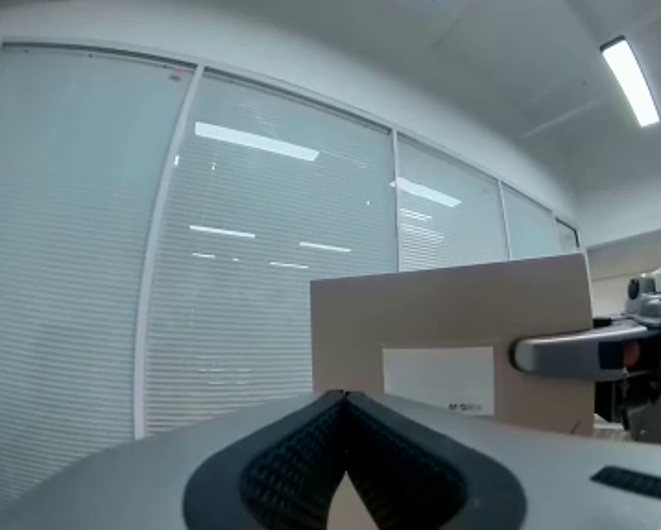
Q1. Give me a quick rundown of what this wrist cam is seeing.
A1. The gripper's dark textured fingers are at the bottom, with a flat-sided tan item carrying a white label just beyond them. Another robot gripper is at the item's right edge. Behind is a row of glass panels with blinds and light reflections, and a ceiling light is on at upper right.

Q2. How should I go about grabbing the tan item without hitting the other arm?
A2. Grip it near its left side, away from the other gripper at its right edge, and close gently so the panel doesn't bend.

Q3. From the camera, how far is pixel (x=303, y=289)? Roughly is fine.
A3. ~1.19 metres

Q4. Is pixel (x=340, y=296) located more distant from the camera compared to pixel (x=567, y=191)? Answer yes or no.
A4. no

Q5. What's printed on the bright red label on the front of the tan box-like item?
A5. The label is white, not red, and its small dark print is too blurry to read with confidence.

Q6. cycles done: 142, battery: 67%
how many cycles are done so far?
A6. 142 cycles are done.

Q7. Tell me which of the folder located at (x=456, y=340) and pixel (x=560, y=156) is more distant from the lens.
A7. pixel (x=560, y=156)

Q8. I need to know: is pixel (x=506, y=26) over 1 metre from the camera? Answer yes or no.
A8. yes

